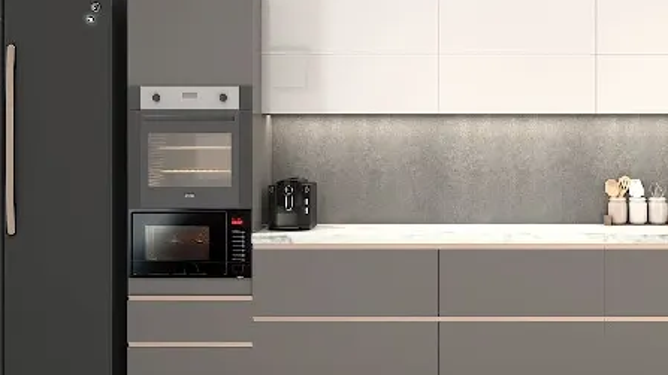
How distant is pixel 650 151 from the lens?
5.46 meters

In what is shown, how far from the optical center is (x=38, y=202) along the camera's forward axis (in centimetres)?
509

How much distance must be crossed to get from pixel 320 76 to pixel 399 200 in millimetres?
859

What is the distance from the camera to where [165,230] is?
200 inches

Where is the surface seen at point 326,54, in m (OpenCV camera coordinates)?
(-0.03, -0.69, 5.26)

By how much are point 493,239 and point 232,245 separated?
50.2 inches

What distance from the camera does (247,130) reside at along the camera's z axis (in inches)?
198

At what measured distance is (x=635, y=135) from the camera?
5466 mm

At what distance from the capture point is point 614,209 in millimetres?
5368

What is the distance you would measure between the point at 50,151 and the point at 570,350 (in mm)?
2687

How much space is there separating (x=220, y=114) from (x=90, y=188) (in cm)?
72

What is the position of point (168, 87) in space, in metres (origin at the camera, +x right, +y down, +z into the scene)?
(-0.80, -0.49, 5.06)

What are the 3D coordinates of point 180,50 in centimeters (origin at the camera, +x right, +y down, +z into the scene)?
(-74, -67, 506)

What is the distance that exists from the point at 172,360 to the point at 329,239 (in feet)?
3.15

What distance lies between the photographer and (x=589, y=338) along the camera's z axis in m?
4.84

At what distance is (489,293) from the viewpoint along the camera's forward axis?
4.91 meters

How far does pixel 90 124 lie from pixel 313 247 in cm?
122

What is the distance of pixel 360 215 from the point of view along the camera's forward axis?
5.66 m
